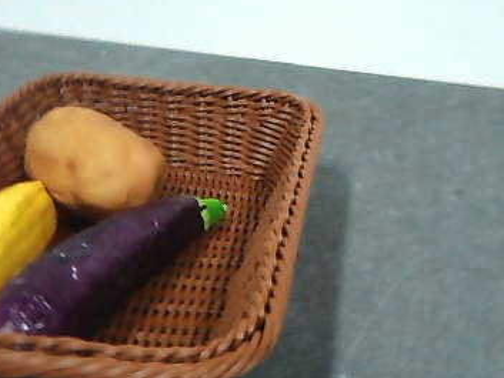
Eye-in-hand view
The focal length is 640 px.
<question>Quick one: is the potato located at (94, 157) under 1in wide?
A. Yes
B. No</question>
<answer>B. No</answer>
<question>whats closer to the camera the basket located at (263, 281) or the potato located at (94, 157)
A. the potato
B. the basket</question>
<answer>B. the basket</answer>
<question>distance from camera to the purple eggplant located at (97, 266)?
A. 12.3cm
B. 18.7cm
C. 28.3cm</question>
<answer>C. 28.3cm</answer>
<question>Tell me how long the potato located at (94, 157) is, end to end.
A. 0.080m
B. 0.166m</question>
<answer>A. 0.080m</answer>
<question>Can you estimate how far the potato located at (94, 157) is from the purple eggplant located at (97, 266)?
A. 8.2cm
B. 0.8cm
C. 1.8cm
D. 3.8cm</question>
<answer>A. 8.2cm</answer>
